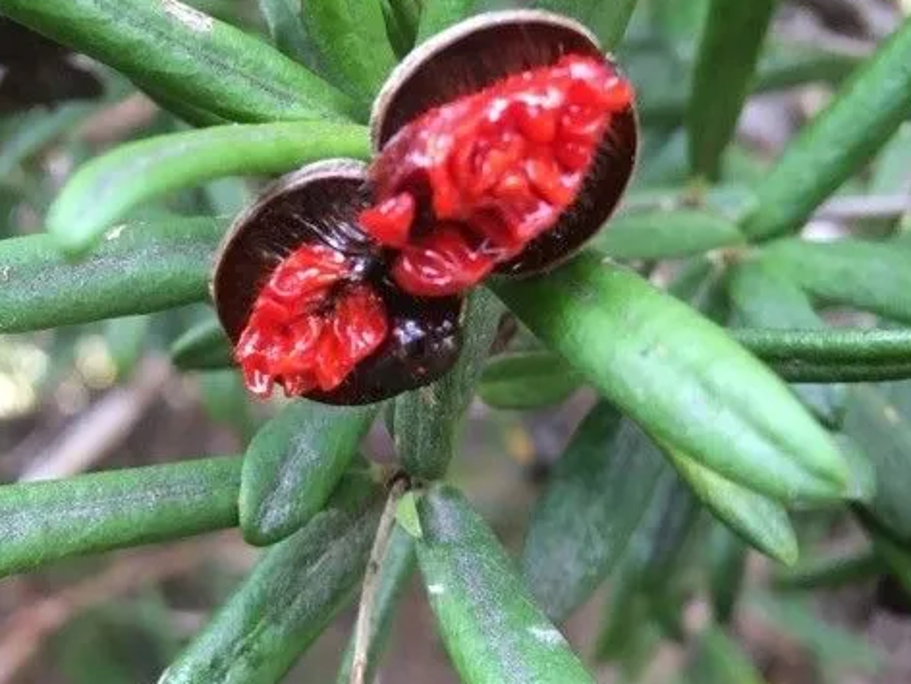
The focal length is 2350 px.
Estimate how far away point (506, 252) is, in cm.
13.1
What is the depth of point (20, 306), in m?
0.140
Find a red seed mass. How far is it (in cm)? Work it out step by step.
Location: (489, 171)
Opposite edges: (392, 252), (614, 68)
Apparent size = sqrt((614 - 392)**2 + (252 - 68)**2) = 288 px
Physical size ~ 1.6 cm
Depth = focal length * physical size / apparent size = 2350 * 1.6 / 288 = 13.1 cm
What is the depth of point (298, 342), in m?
0.133
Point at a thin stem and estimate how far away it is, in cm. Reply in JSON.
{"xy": [361, 661], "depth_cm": 14.6}
